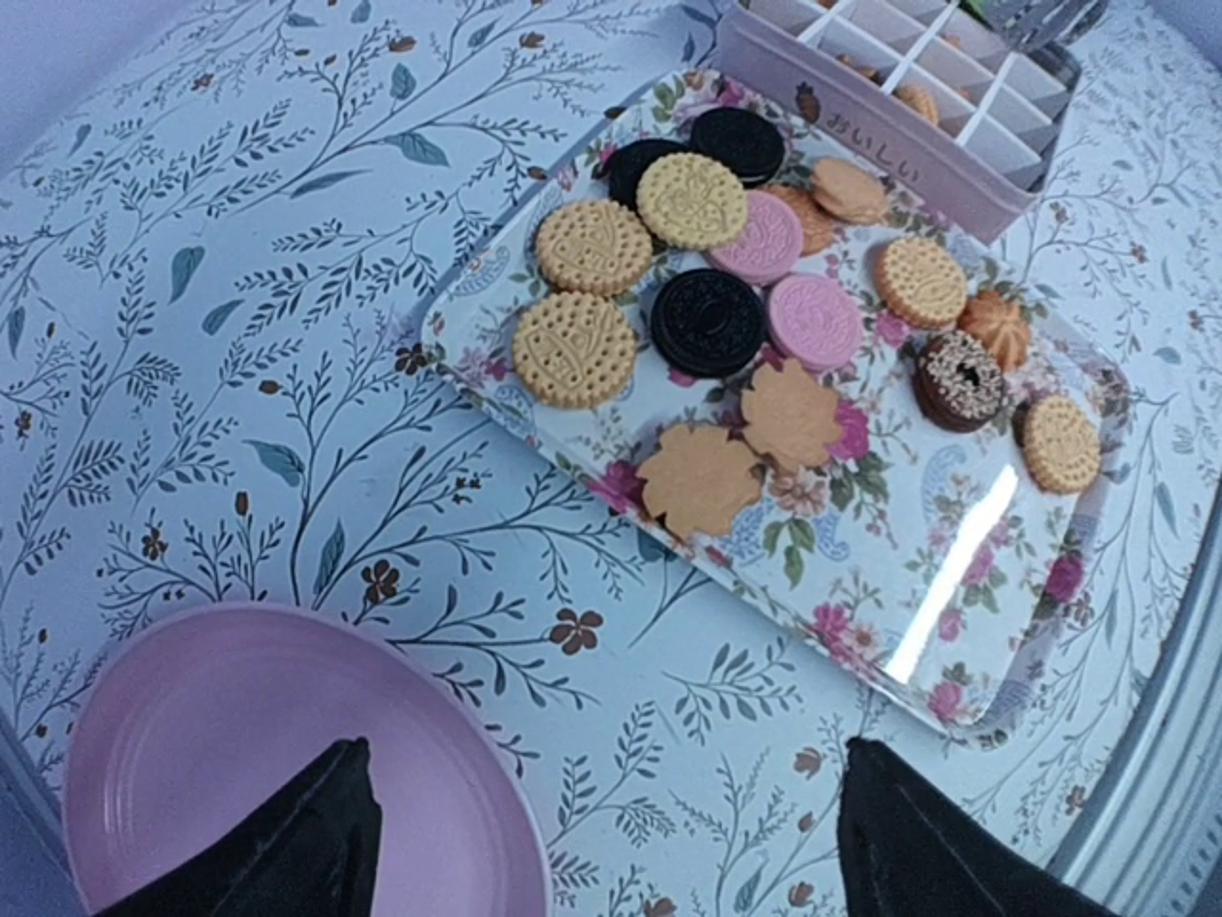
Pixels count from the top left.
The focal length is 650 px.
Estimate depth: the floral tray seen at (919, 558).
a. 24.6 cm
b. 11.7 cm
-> a
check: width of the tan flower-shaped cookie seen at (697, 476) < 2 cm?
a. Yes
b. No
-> b
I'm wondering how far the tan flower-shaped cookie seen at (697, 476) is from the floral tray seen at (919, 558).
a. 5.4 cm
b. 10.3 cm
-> b
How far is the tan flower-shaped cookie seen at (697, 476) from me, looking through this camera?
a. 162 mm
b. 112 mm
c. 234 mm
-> c
